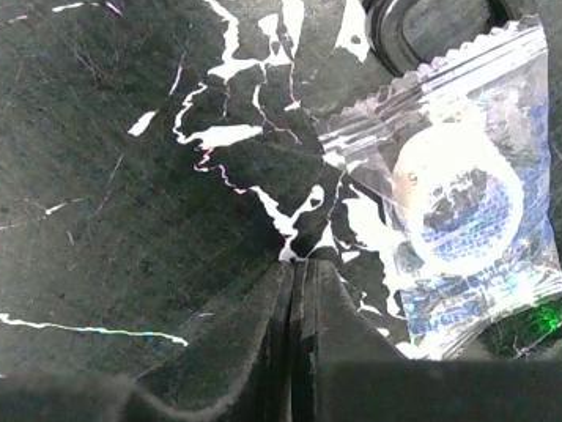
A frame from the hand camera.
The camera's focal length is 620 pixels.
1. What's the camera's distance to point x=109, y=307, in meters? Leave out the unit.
0.145
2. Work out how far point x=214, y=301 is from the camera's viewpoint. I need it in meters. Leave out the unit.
0.152
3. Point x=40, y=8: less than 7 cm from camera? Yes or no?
no
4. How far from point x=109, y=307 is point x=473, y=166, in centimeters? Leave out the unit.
8.8
